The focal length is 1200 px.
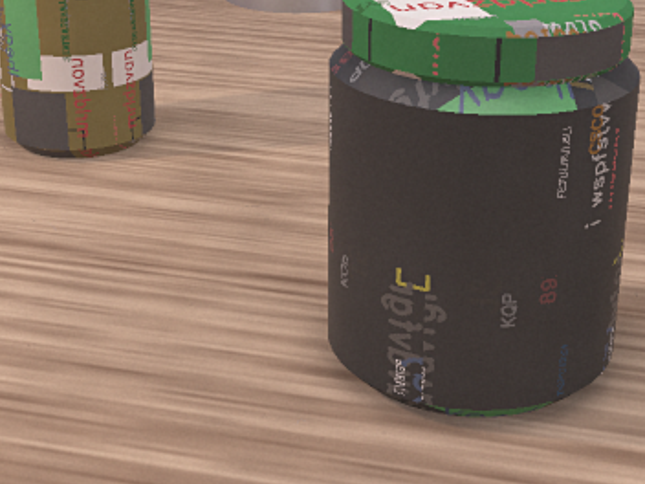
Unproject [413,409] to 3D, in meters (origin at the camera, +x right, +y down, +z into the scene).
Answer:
(0.025, 0.045, 0.328)

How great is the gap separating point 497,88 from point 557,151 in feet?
0.071

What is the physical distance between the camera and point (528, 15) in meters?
0.288

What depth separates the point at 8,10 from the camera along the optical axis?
1.544 feet

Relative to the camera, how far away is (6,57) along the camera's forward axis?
18.98 inches

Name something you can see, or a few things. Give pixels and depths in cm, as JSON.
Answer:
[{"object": "jar", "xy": [72, 22], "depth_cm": 46.6}]

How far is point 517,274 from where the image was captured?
0.984 feet

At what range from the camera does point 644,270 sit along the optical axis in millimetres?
403

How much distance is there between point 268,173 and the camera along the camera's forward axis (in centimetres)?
48.2

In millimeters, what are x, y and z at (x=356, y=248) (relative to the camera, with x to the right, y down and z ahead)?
(9, 2, 316)

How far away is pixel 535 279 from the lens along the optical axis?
0.989 ft

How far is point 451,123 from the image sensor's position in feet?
0.933
